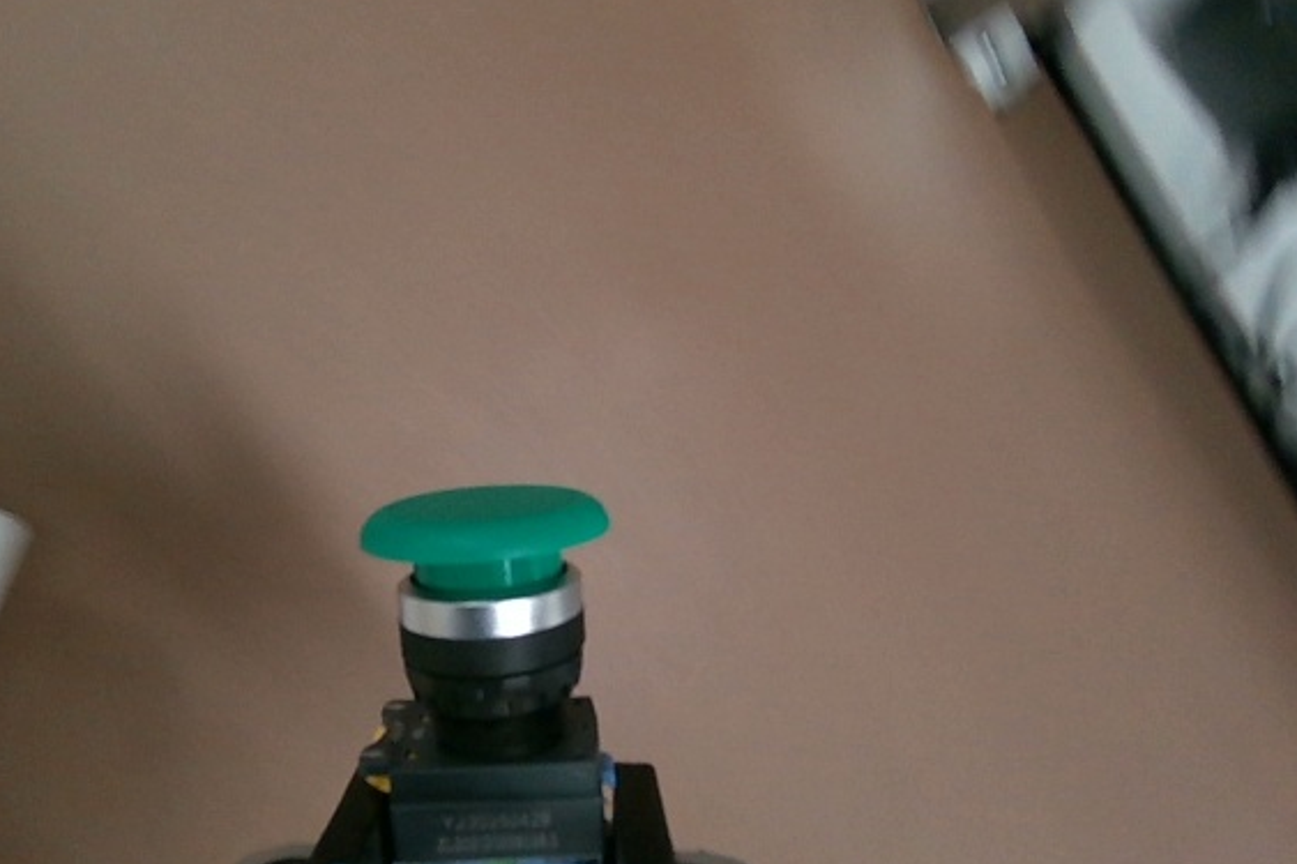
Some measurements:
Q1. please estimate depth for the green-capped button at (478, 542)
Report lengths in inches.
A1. Roughly 5.2 in.

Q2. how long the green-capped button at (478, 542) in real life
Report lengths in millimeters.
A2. 36 mm, roughly.

